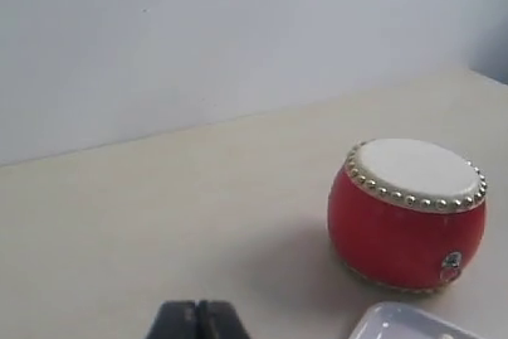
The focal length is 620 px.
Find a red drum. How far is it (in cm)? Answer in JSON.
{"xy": [406, 206], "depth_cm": 50.9}
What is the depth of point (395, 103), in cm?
93.3
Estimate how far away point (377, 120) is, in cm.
88.1
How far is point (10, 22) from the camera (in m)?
0.627
